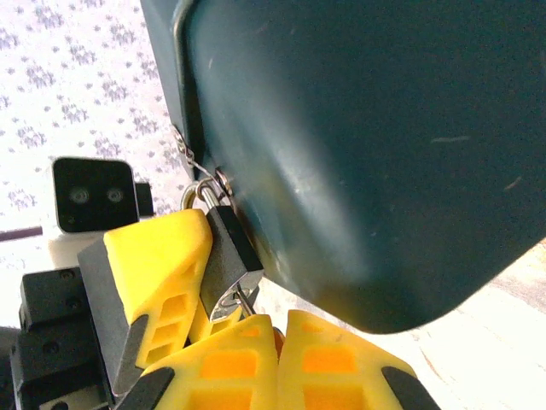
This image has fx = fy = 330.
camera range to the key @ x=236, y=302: 12.2 centimetres
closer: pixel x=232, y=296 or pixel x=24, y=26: pixel x=232, y=296
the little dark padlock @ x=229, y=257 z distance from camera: 10.9 centimetres
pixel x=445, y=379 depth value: 17.7 centimetres
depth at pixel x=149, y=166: 66.8 centimetres
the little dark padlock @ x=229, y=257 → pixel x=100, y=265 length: 5.2 centimetres
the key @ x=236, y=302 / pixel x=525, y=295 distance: 12.4 centimetres
